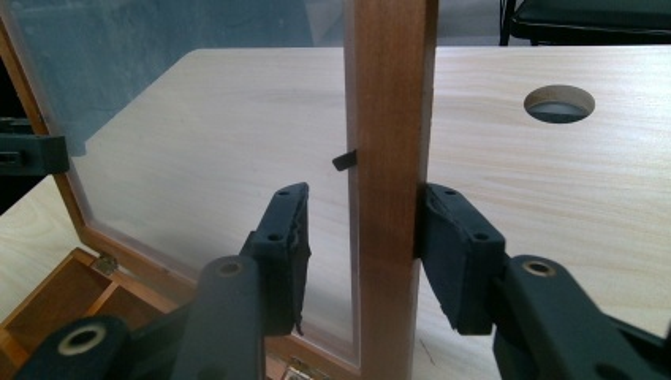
Verify: the point at column 348, row 325 has smaller depth from the camera than the point at column 546, row 243. True or false? -> true
Verify: the point at column 507, row 56 has smaller depth from the camera than the point at column 535, row 154. True or false? -> false
Verify: the point at column 174, row 70 has smaller depth from the camera than the point at column 271, row 116. True or false? -> false
distance camera the point at column 584, row 152
A rough figure will do. -> From the look of it, the point at column 584, row 152 is 0.24 meters from the camera.
how far is the point at column 174, row 70 from the point at column 535, row 154 in real life
A rough figure will do. -> Measured point to point, the point at column 535, row 154 and the point at column 174, row 70 are 0.25 meters apart.
Work out how far the point at column 507, row 56 is from the point at column 348, row 325. A rough figure will do. -> The actual distance between the point at column 507, row 56 and the point at column 348, row 325 is close to 0.33 meters.
